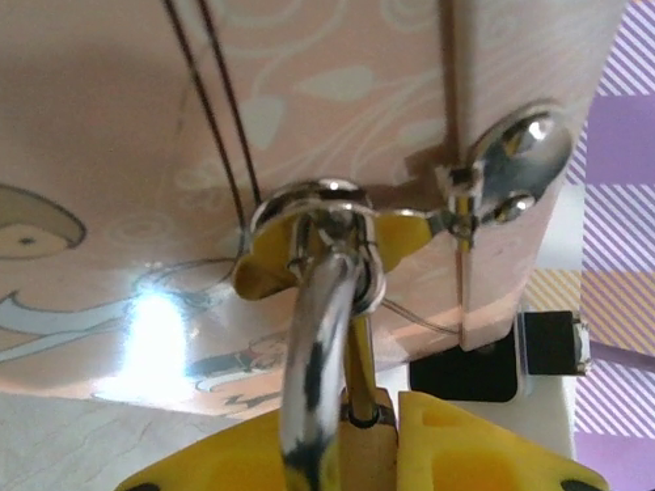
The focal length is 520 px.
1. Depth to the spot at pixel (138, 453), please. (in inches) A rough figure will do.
around 9 inches
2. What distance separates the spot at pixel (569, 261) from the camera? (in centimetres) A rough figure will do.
around 52 centimetres
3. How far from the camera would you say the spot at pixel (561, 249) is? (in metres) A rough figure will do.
around 0.52 metres
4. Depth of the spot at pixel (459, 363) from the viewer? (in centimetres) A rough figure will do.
around 18 centimetres
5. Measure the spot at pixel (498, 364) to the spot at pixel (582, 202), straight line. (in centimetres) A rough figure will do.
around 40 centimetres
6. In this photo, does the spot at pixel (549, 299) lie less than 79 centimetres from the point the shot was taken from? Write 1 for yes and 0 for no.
1
